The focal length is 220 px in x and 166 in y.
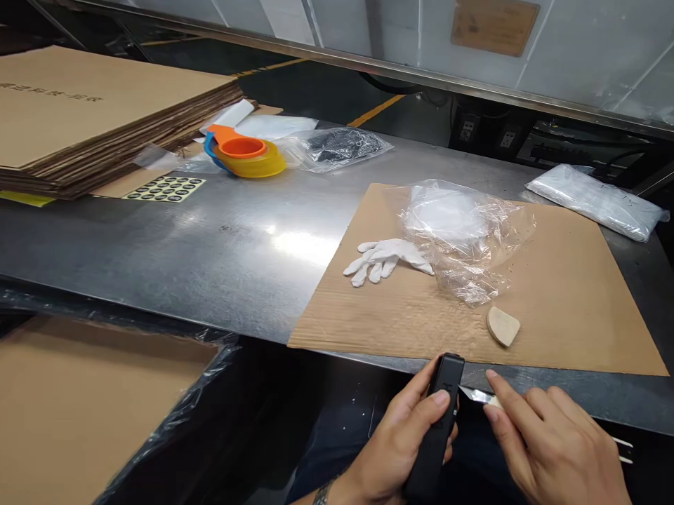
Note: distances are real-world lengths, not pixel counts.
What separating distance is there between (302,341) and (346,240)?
8.42 inches

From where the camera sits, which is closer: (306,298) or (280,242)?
(306,298)

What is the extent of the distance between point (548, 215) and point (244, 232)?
2.017ft

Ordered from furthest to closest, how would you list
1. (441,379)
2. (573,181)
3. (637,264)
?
(573,181), (637,264), (441,379)

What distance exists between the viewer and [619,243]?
0.950 ft

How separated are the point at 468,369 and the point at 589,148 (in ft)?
6.44

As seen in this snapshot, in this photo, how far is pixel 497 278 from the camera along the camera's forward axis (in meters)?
0.29

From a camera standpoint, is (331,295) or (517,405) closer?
(517,405)

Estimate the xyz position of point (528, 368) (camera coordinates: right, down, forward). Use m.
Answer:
(0.245, 0.216, 0.232)

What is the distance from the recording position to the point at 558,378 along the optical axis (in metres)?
0.21

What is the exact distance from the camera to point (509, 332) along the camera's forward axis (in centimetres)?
24.8

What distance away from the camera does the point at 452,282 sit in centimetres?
31.8

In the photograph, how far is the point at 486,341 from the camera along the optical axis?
26.7 centimetres

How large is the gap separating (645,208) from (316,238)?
2.382ft

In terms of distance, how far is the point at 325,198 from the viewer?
519 mm

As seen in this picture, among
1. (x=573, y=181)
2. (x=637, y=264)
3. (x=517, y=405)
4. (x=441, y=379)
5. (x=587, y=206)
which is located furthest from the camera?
(x=573, y=181)

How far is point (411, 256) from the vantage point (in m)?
0.36

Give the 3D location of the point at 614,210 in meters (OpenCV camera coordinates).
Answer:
(0.583, -0.128, 0.297)

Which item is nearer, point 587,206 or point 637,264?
point 637,264

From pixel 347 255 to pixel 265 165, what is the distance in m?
0.33

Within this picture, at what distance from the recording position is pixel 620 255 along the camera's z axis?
0.27 m

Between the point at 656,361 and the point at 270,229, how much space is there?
27.65 inches

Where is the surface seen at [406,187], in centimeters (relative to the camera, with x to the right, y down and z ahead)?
(14.4, -19.6, 48.9)
